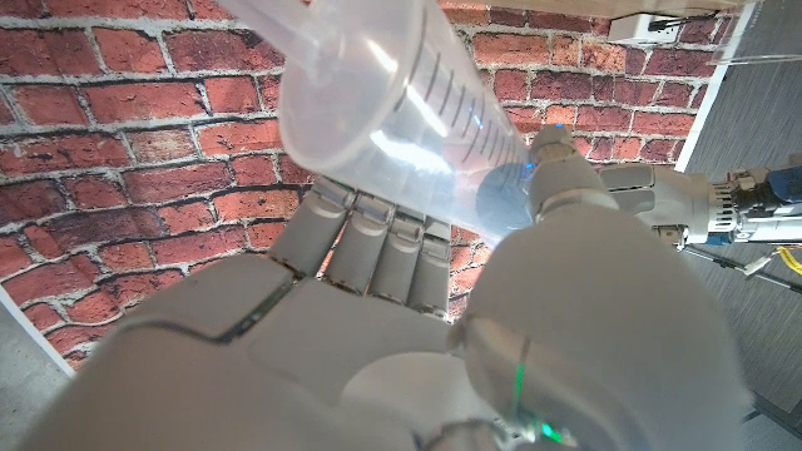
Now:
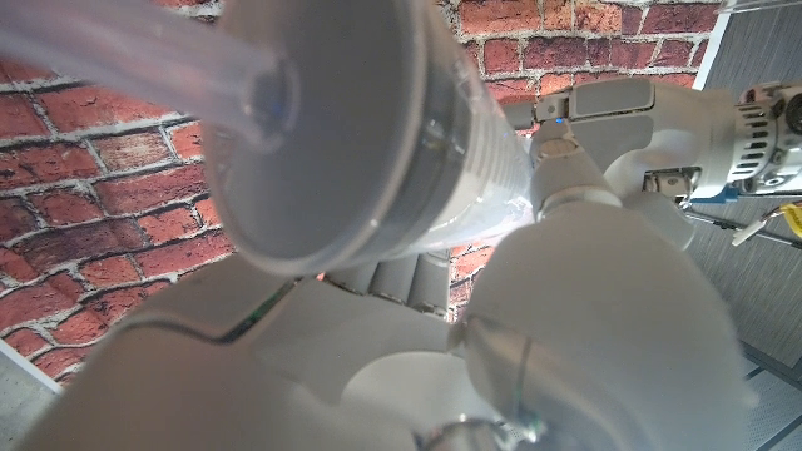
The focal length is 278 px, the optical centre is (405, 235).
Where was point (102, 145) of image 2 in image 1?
[135, 138]
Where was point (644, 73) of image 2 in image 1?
[646, 111]
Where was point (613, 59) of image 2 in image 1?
[617, 95]
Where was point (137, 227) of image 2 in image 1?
[156, 216]
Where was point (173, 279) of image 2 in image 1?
[184, 270]
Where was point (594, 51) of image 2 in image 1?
[599, 87]
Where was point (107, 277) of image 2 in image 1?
[122, 261]
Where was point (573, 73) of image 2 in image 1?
[577, 105]
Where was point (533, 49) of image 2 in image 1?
[540, 81]
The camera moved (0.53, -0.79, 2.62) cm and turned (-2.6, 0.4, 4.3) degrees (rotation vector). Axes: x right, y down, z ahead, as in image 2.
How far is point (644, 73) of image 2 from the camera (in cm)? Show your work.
Match in image 1: (646, 111)
Lens distortion: small, but non-square pixels can throw off triangulation
Depth ≈ 75.8 cm
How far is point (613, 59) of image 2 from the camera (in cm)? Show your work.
Match in image 1: (617, 95)
Lens distortion: small, but non-square pixels can throw off triangulation
Depth ≈ 70.5 cm
